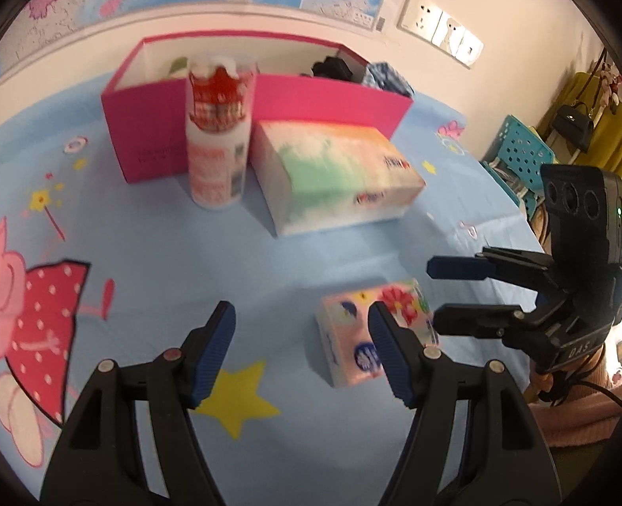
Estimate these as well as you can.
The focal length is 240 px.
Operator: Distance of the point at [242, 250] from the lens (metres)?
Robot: 0.167m
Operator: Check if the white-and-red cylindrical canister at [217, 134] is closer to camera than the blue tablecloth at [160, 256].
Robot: yes
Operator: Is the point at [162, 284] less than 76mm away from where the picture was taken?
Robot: no
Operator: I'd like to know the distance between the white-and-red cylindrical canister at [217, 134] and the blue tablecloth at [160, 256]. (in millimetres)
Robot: 91mm
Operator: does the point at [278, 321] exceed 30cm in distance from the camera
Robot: no
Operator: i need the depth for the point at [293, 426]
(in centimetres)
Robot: 11.3cm
